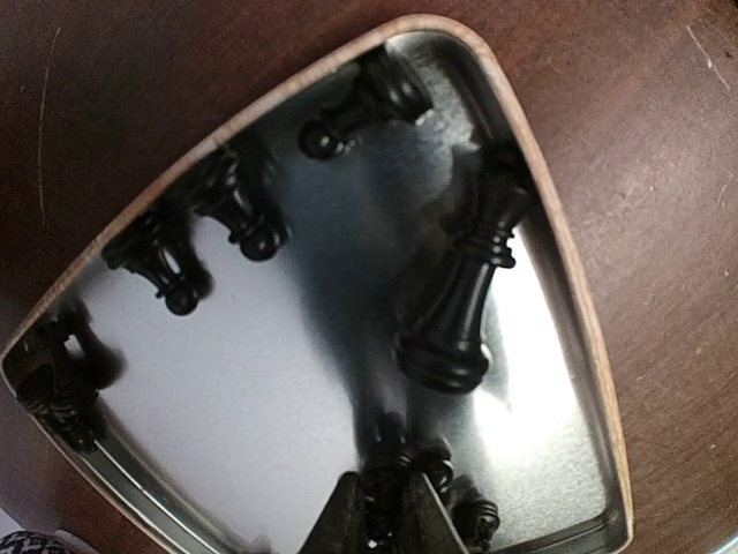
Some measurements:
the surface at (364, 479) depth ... 0.095 m.
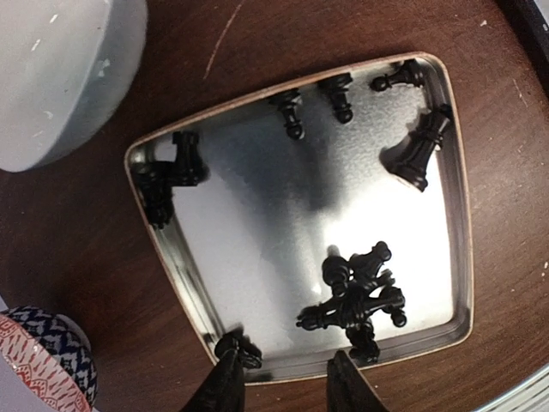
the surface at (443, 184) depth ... 0.136 m.
